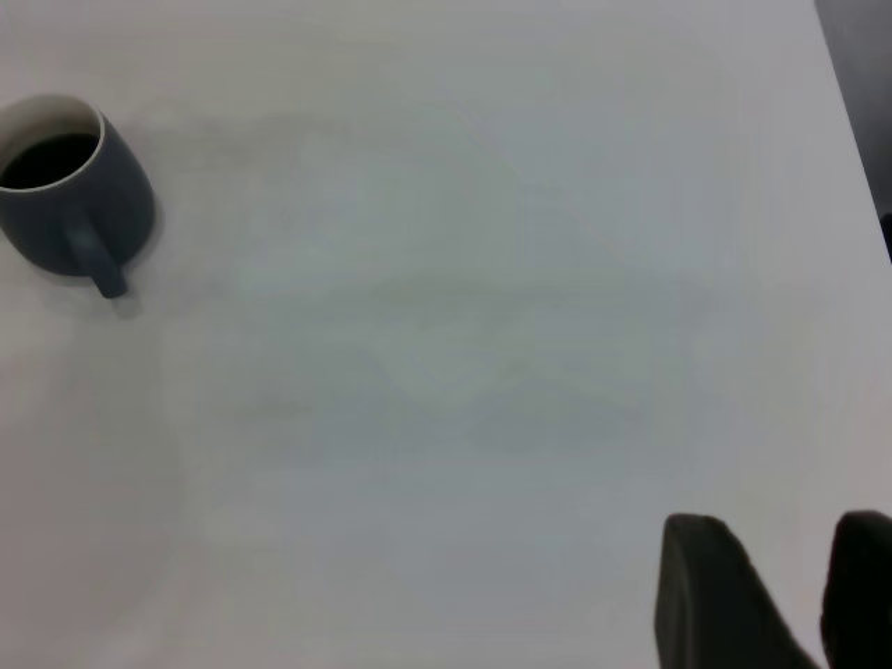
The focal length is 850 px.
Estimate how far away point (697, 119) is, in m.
0.623
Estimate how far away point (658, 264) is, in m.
0.560
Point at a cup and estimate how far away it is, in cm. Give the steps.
Pixel: (71, 181)
Edge pixels: (78, 99), (78, 276)
Apparent size = 276 - 99 = 177 px
Actual size ≈ 10.8 cm
Distance = focal length × actual size / apparent size = 850 × 10.8 / 177 = 51.9 cm
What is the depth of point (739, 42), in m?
0.663
